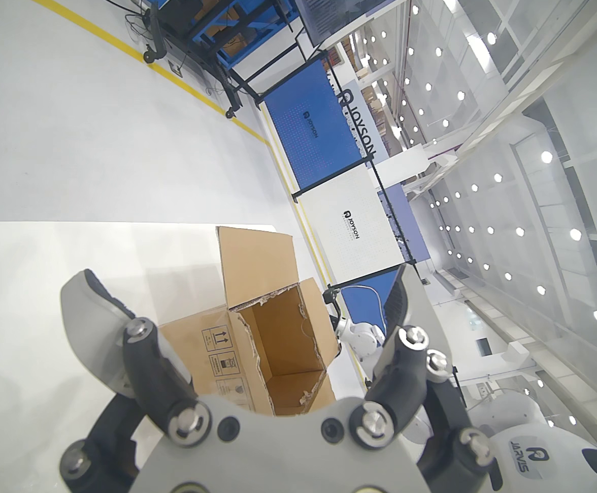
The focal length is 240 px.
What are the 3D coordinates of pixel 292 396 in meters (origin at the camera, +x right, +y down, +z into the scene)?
(-0.012, 0.317, 0.495)

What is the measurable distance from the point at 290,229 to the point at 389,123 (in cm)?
449.4

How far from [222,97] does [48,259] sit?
2.833 meters

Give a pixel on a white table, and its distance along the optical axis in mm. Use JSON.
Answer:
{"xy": [33, 249], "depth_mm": 271}

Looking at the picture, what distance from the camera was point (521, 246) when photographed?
519.2cm

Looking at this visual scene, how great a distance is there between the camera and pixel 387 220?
3034 mm

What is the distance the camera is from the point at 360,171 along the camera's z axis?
3118 mm

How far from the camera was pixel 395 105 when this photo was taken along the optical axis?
6.142 meters

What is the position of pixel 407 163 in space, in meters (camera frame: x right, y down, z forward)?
(2.094, -1.588, 4.822)

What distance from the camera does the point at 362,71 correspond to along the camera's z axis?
562.0cm

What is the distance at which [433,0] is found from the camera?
3.912 metres

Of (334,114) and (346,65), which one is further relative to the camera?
(346,65)

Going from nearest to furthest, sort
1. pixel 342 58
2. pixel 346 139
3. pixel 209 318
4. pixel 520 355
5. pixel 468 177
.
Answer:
pixel 209 318 → pixel 346 139 → pixel 342 58 → pixel 520 355 → pixel 468 177

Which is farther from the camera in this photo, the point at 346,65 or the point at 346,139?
the point at 346,65

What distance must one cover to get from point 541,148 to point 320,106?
3849 mm

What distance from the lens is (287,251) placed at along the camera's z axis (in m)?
0.560

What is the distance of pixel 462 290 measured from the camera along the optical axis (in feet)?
20.859

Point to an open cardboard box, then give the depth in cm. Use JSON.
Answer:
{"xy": [281, 336], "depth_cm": 63.1}

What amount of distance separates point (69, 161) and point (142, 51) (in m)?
1.245
